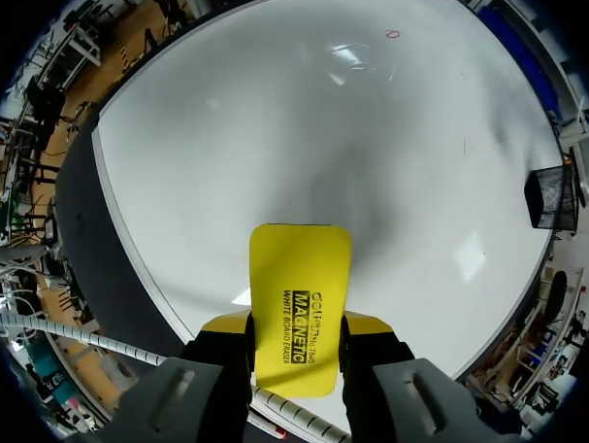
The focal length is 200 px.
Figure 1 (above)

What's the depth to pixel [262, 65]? 15 centimetres
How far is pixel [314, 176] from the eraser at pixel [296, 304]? 10 centimetres
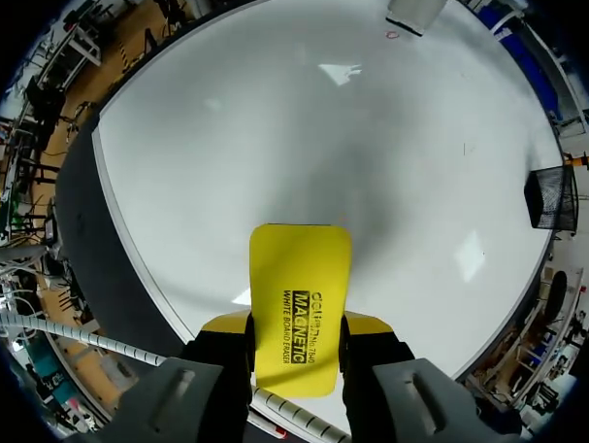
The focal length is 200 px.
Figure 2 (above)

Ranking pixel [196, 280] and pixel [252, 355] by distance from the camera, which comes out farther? pixel [196, 280]
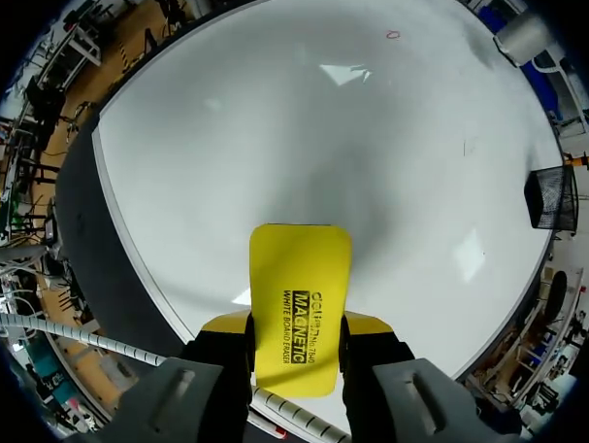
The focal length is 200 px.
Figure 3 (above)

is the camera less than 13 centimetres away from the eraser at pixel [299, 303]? yes
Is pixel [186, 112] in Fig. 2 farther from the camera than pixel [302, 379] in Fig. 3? yes
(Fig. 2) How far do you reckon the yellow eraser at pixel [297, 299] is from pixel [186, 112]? 18 centimetres
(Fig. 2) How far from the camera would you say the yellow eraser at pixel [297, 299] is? 9 centimetres
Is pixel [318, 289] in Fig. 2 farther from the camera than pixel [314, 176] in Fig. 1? no
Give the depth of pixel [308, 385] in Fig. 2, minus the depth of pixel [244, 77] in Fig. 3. -7 centimetres
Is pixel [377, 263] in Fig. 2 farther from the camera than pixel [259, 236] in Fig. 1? yes
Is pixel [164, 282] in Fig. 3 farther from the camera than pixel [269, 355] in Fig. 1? yes
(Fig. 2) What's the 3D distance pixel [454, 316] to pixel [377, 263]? 13 centimetres
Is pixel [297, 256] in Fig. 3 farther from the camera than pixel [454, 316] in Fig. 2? no
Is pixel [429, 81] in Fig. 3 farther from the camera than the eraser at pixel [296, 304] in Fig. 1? yes
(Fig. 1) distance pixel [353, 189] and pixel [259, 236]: 9 centimetres
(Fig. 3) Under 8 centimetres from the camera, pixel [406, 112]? no
